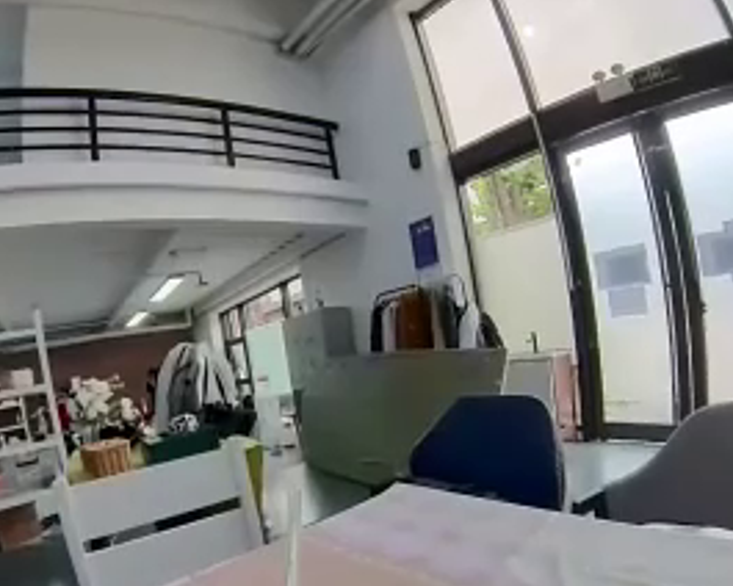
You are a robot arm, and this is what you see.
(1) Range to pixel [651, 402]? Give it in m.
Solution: That's 2.9 m.
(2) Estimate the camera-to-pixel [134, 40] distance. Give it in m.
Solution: Close to 3.8 m.
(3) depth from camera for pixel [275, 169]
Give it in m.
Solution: It's roughly 4.4 m from the lens.
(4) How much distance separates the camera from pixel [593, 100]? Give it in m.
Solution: It's about 3.2 m away.
